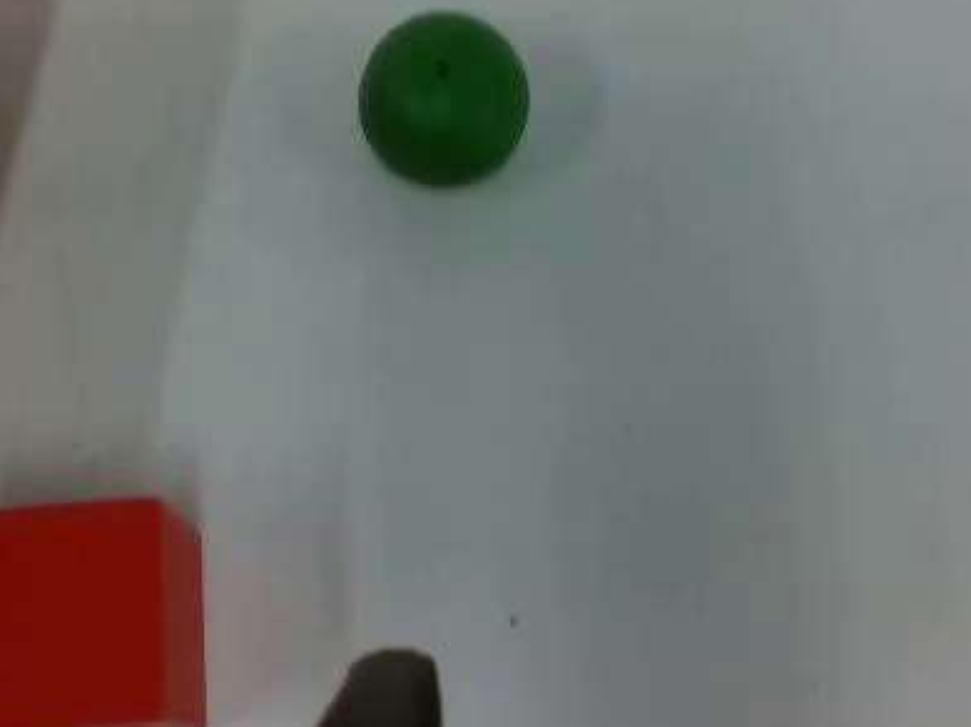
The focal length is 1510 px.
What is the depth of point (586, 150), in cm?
41.3
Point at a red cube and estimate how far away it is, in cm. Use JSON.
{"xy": [63, 618], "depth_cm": 32.5}
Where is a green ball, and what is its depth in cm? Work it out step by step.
Position in the image: (444, 98)
Edges: (443, 11), (443, 187)
Apparent span = 187 - 11 = 176 px
Actual span ~ 4.5 cm
Depth = focal length * actual span / apparent span = 1510 * 4.5 / 176 = 38.6 cm
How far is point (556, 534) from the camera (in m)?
0.381
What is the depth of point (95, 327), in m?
0.397
